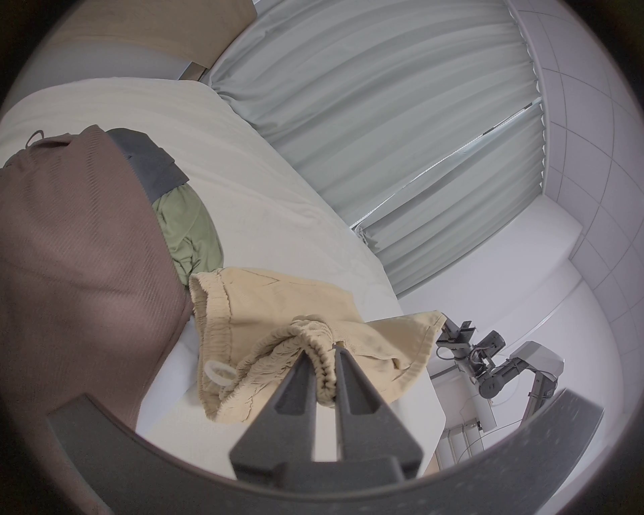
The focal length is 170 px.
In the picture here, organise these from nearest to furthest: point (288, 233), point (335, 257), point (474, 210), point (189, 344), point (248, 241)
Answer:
point (189, 344) → point (248, 241) → point (288, 233) → point (335, 257) → point (474, 210)

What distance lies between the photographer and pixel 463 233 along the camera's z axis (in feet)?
5.10

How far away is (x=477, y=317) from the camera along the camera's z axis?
1.61m

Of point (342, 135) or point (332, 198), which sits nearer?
point (342, 135)

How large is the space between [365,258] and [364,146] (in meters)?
0.73

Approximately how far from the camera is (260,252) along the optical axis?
317 millimetres

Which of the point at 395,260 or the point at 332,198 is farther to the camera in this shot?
the point at 395,260

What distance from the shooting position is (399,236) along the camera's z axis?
1.51 meters

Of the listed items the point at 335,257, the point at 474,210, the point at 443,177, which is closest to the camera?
the point at 335,257

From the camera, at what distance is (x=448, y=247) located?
1.68 m

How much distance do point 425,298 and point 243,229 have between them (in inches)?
91.21

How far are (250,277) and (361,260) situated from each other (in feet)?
2.81

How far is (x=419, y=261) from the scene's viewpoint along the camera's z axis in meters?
1.78

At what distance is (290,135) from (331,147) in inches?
10.20

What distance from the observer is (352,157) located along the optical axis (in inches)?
39.83

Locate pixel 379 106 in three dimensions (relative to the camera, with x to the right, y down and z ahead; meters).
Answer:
(0.335, -0.887, 0.786)

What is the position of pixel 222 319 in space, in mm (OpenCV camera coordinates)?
(-100, 61, 155)

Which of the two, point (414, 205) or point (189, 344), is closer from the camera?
point (189, 344)

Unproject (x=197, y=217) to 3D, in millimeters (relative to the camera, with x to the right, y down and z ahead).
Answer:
(-161, -53, 192)

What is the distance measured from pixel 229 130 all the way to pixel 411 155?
43.78 inches

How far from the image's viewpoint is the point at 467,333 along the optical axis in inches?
12.95

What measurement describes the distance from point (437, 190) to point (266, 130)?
4.297 feet

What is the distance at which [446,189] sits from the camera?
3.875 ft
